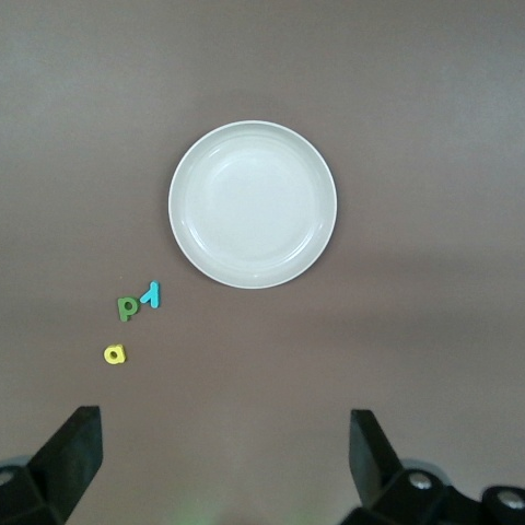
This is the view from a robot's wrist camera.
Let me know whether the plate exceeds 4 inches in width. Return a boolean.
true
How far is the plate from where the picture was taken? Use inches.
~20.3 inches
